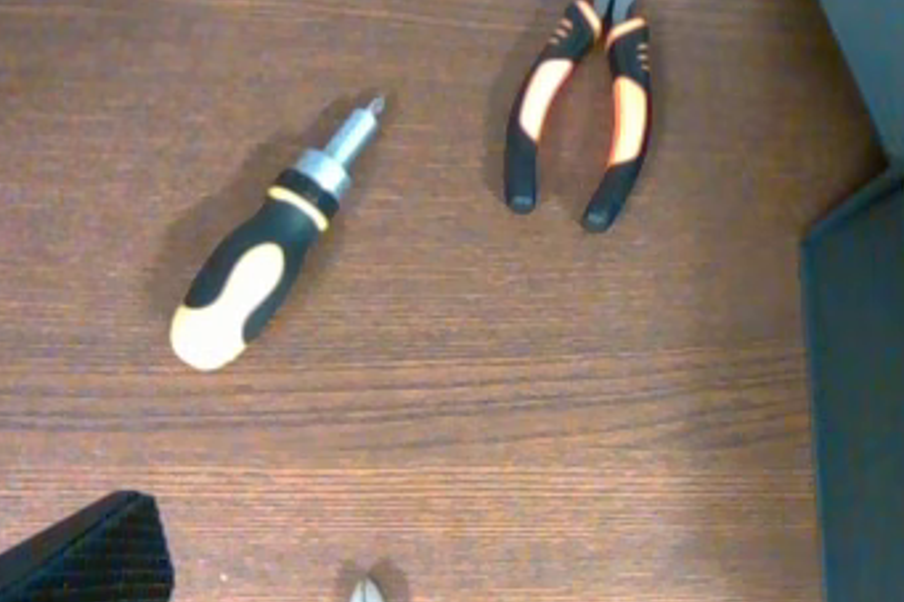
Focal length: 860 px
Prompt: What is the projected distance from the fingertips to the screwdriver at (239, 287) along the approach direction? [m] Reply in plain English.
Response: Projected onto the approach axis, the distance from the fingertips to the screwdriver at (239, 287) comes to 0.181 m.

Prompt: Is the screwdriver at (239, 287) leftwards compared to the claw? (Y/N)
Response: Y

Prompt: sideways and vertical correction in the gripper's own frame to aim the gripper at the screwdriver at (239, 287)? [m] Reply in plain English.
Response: The alignment correction needed for the screwdriver at (239, 287) in the gripper frame is 0.112 m left and 0.072 m down.

